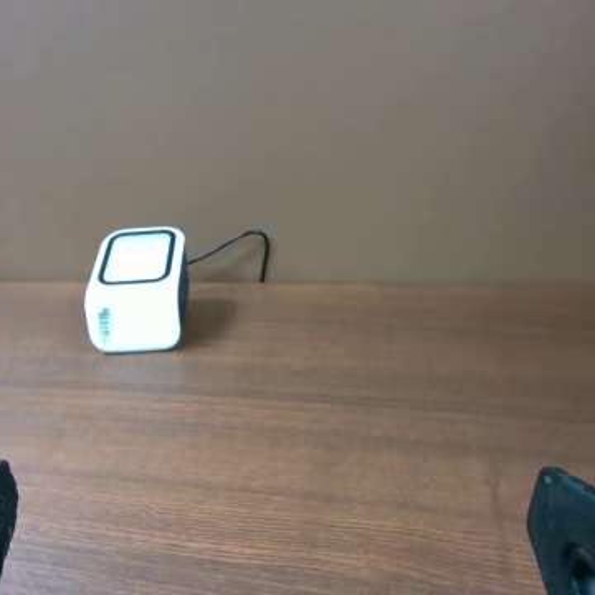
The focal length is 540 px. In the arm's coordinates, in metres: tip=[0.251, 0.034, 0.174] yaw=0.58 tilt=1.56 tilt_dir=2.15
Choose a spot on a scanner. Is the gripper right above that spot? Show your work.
Scanner: at (141, 288)
Where the gripper would land: below the picture
Offset right in the picture ≈ -0.131 m
Offset up in the picture ≈ 0.385 m
Picture right, in the arm's axes = (cos(yaw), sin(yaw)) = (cos(0.58), sin(0.58)) = (0.836, 0.548)
Picture up, in the arm's axes = (-sin(yaw), cos(yaw)) = (-0.548, 0.836)
Move = offset right * picture right + offset up * picture up = -0.131 * (0.836, 0.548) + 0.385 * (-0.548, 0.836) = (-0.320, 0.250) m
Goal = tip + move = (0.251, 0.034) + (-0.320, 0.250) = (-0.069, 0.284) m
Distance to move = sqrt((-0.320)^2 + 0.250^2) = 0.406 m
Lined up (within 0.02 m)? 0.406 >= 0.02, so no
